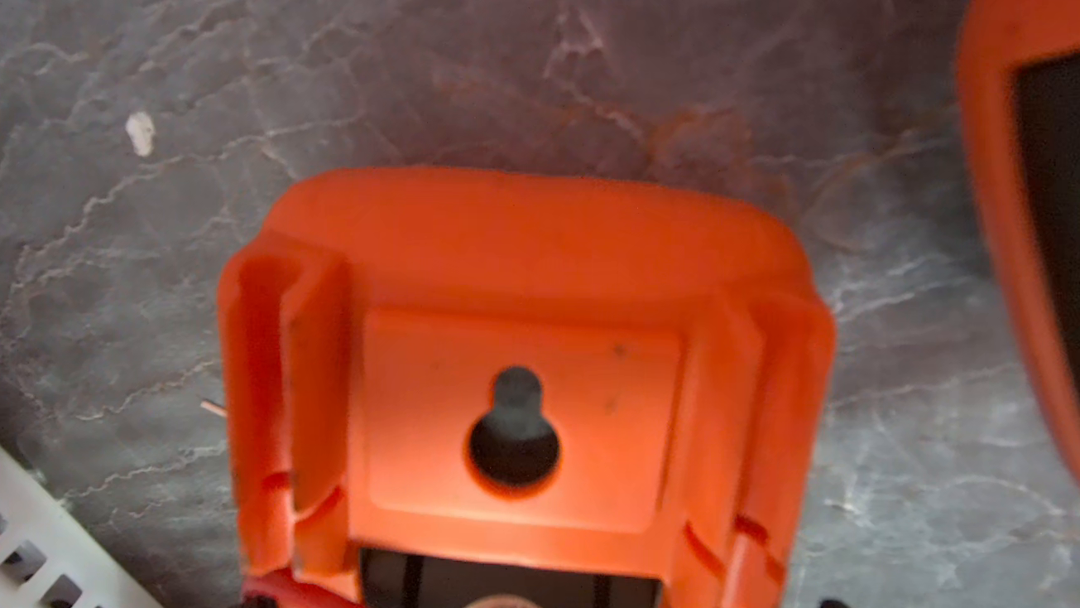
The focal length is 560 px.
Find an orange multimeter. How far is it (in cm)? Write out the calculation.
Position in the image: (420, 464)
Endpoints: (227, 395), (800, 501)
Size in the image = √((800 − 227)² + (501 − 395)²) = 583 px
Physical size ≈ 6.8 cm
Depth = focal length × physical size / size in the image = 560 × 6.8 / 583 = 6.5 cm
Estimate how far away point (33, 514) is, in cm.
13.3
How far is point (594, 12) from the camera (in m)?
0.084
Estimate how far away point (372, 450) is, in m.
0.070
